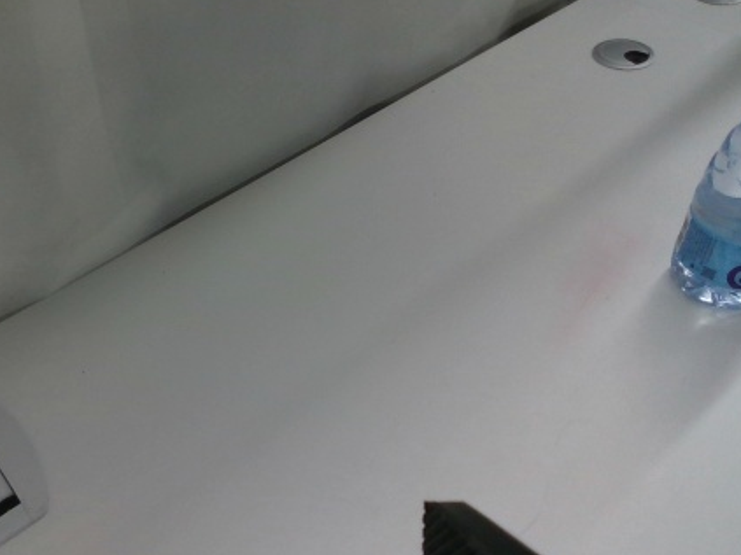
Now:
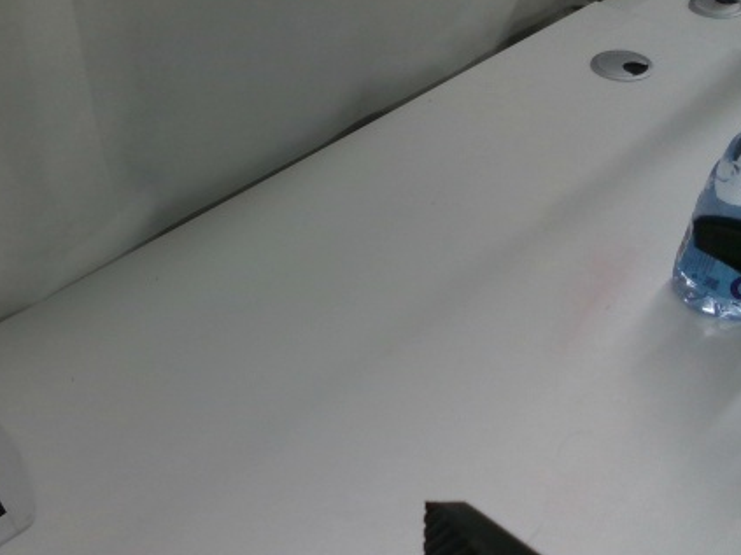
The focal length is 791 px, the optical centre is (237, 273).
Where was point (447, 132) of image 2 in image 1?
[449, 123]
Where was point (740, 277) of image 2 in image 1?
[737, 267]
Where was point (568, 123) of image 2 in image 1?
[569, 113]
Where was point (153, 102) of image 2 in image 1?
[158, 99]
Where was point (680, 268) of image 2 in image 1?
[678, 258]
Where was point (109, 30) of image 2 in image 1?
[114, 30]
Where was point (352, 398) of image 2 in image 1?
[356, 388]
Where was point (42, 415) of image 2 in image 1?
[54, 407]
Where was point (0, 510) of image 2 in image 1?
[14, 501]
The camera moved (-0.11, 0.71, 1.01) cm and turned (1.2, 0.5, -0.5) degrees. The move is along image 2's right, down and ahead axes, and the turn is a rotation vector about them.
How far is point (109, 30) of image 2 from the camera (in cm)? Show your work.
Match in image 1: (114, 30)
Lens distortion: small
Corrected for the turn = (114, 30) rotated by (-1.2, -0.5, 0.5) degrees = (110, 47)
Shift in y = 47 − 30 = 17 px
Pixels from centre = 47 − 273 = -226 px
Depth = (focal length × move down − pixels from centre × move ahead) / shift = (791 × 0.71 − (-226) × 1.01) / 17 = (561.61 − (-228.26)) / 17 = 789.87 / 17 = 46.5 cm
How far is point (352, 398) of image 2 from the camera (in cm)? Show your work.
Match in image 1: (356, 388)
Lens distortion: small
Corrected for the turn = (356, 388) rotated by (-1.2, -0.5, 0.5) degrees = (348, 406)
Shift in y = 406 − 398 = 8 px, too small to triangulate
Depth by eye ≈ 47.7 cm
